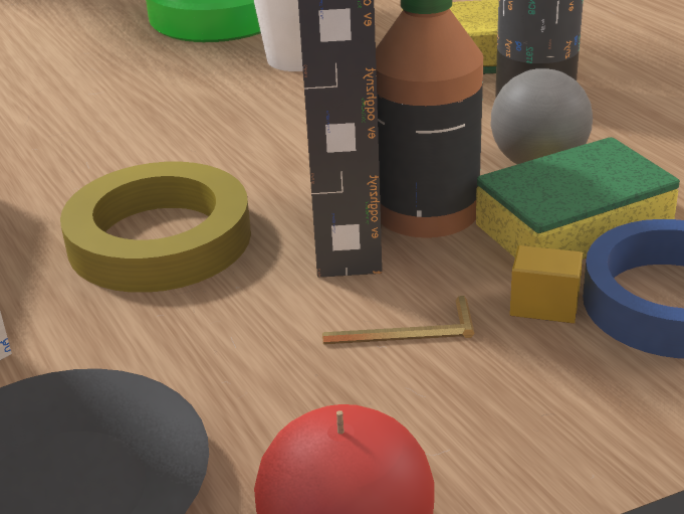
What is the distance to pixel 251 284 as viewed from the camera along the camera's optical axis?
2.115 ft

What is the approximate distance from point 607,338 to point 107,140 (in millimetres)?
404

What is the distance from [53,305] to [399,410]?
22.0 centimetres

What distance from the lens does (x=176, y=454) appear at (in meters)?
0.511

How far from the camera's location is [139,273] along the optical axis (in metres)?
0.635

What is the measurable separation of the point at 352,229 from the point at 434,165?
0.065 metres

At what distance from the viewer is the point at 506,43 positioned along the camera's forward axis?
79.5cm

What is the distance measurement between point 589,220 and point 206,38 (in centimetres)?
43.9

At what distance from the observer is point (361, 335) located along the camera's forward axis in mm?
591

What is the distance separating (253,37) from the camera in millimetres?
957

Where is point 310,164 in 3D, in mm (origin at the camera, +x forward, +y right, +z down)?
(605, -17, -51)

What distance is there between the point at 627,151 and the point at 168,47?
1.427ft

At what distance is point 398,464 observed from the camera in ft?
1.412

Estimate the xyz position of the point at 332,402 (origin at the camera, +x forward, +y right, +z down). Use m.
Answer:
(0.554, -0.005, 0.074)

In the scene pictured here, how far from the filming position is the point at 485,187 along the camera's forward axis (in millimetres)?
660

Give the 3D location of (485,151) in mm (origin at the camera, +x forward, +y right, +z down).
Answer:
(767, 100, -74)

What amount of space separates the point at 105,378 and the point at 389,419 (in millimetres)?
172

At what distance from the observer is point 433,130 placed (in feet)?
2.089
